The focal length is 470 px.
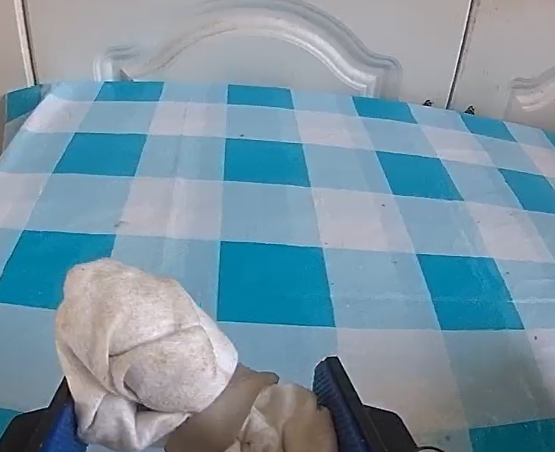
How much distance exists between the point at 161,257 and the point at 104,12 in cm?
25.0

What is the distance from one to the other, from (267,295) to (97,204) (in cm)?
11.7

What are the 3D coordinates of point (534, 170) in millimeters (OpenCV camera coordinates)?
(234, -51, 377)

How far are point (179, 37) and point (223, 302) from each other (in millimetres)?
265

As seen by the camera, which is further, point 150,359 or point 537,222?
point 537,222

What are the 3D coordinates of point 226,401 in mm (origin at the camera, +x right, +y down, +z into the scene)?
(-11, 41, 103)

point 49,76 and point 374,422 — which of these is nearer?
point 374,422

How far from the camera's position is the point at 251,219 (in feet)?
0.88

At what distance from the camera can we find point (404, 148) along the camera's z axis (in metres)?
0.36

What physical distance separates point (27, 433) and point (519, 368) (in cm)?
22.3

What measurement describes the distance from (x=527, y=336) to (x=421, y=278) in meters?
0.07

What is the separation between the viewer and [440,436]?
179 mm

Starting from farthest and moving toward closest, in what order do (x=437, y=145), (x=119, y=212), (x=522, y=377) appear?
(x=437, y=145) > (x=119, y=212) > (x=522, y=377)

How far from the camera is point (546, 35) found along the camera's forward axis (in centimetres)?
40.6

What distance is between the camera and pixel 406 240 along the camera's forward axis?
0.900 ft

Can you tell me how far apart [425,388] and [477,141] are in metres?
0.28

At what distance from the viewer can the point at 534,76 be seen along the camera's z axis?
43.7 cm

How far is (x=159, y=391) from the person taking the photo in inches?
3.55

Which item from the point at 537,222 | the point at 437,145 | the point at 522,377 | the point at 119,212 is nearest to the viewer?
the point at 522,377

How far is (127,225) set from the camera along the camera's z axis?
0.25 metres

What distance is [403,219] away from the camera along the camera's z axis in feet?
0.95

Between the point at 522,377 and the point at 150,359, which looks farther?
the point at 522,377

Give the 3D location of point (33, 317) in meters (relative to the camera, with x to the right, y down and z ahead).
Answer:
(-0.114, 0.042, 0.195)
